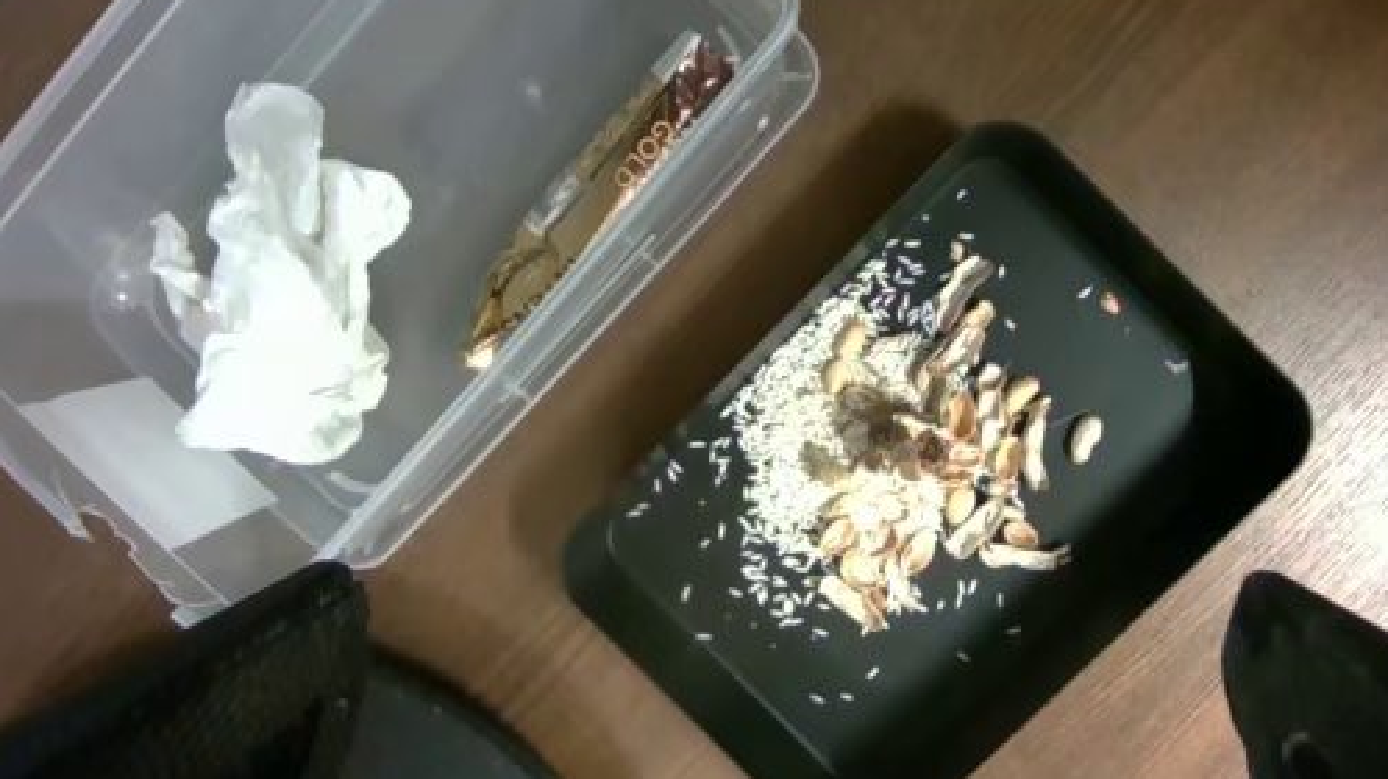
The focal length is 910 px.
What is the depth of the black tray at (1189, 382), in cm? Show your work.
Physical size: about 28.7 cm
Edges: (703, 727), (1167, 263)
Size in the image = sqrt((1167 - 703)^2 + (727 - 263)^2) = 656 px
Depth = focal length * physical size / size in the image = 910 * 28.7 / 656 = 39.8 cm
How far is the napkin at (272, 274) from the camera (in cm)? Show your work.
Physical size: about 14.7 cm
Edges: (249, 452), (298, 88)
Size in the image = sqrt((298 - 249)^2 + (452 - 88)^2) = 367 px
Depth = focal length * physical size / size in the image = 910 * 14.7 / 367 = 36.4 cm
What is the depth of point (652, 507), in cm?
41.0
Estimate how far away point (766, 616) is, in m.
0.41
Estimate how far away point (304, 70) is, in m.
0.41
